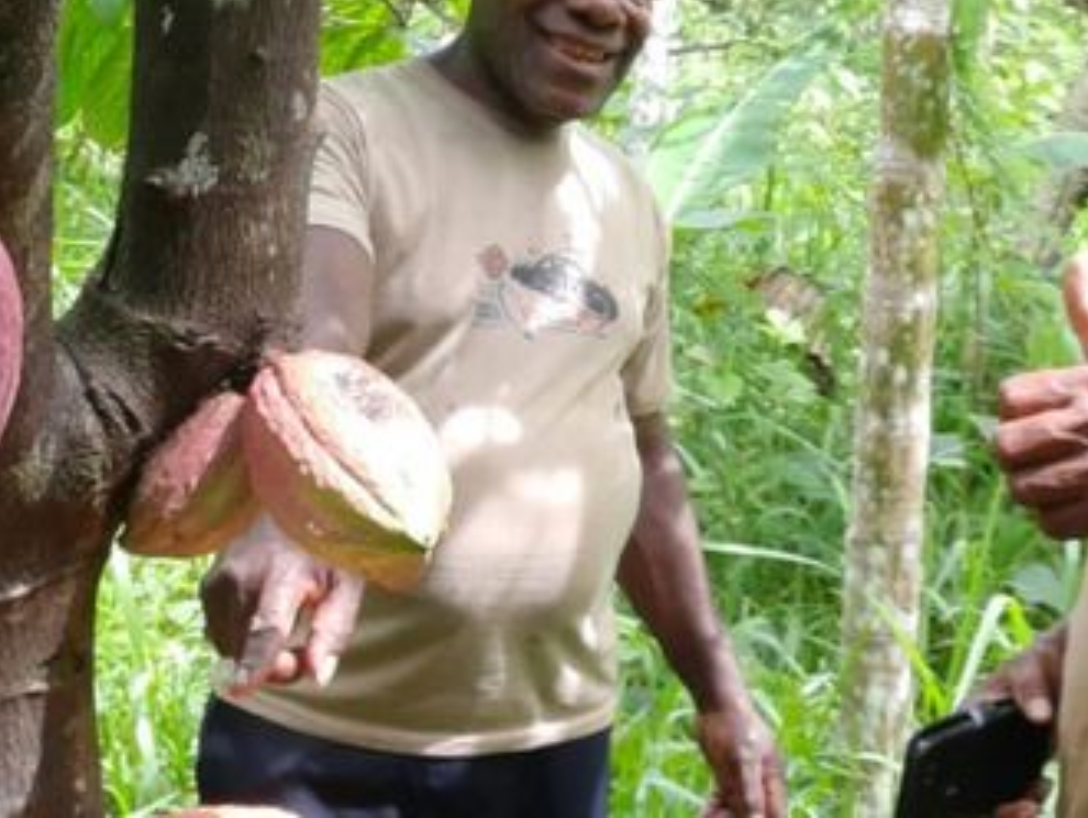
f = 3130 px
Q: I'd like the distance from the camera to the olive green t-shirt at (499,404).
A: 271.1 centimetres
